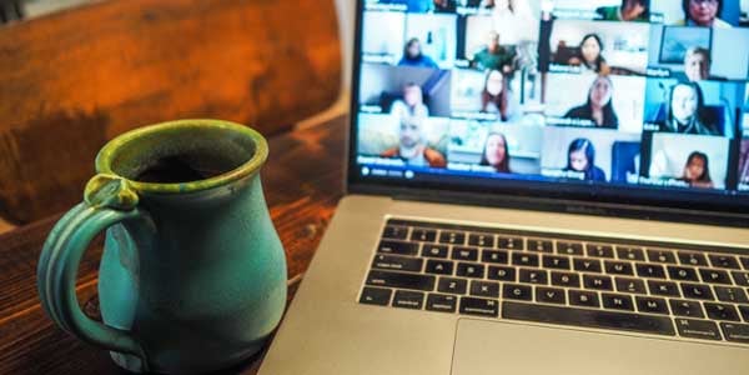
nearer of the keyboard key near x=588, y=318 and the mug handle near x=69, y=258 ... The mug handle
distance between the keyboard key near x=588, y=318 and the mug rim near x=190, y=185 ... 234 millimeters
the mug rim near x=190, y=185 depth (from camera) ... 542 millimeters
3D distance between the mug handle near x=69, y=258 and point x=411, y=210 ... 271 millimeters
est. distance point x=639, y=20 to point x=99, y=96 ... 419 millimeters
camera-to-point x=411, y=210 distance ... 739 millimeters
